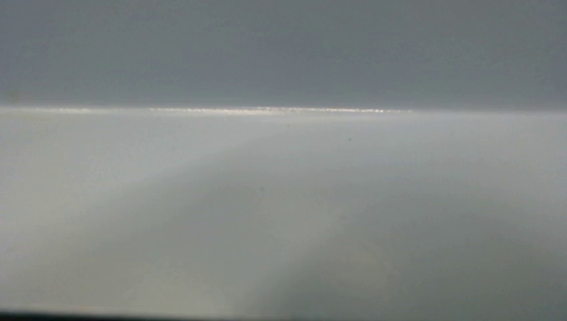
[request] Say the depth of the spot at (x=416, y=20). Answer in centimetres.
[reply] 8.1
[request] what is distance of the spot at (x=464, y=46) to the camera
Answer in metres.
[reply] 0.085
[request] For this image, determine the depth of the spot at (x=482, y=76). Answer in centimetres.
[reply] 9.0
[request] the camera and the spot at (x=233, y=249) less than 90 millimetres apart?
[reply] Yep.
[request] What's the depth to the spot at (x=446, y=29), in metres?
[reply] 0.082
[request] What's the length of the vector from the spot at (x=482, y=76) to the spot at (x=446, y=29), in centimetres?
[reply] 2.1
